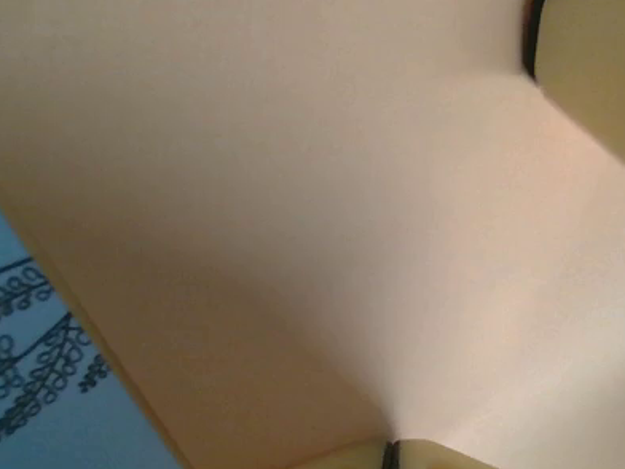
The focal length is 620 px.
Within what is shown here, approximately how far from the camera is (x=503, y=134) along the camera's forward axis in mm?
86

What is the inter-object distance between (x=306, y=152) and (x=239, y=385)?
29mm

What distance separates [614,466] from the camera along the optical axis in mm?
131

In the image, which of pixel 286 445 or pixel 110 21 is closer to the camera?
pixel 110 21

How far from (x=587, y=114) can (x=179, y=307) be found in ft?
0.18

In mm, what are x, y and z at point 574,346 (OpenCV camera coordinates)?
(48, 21, 110)

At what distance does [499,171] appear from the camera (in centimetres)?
8.8

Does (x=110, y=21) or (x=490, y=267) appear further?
(x=490, y=267)

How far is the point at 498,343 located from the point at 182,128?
0.06m

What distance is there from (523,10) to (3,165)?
0.215 ft

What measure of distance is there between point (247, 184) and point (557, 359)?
0.07 metres

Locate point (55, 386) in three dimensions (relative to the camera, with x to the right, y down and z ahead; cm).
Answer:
(-2.5, 1.5, 6.4)

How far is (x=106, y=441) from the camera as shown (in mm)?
68

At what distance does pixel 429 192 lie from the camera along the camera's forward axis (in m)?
0.08

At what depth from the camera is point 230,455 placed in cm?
7.7

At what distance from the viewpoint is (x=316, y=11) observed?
0.07m

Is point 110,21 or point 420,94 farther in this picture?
point 420,94

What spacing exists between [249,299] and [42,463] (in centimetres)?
2.7

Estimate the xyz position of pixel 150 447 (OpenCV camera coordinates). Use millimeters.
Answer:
(-18, 24, 71)

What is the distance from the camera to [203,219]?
0.07 m

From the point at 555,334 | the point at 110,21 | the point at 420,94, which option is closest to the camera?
the point at 110,21

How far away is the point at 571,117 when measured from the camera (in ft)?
0.27

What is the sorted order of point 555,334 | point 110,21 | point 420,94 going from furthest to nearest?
point 555,334 > point 420,94 > point 110,21
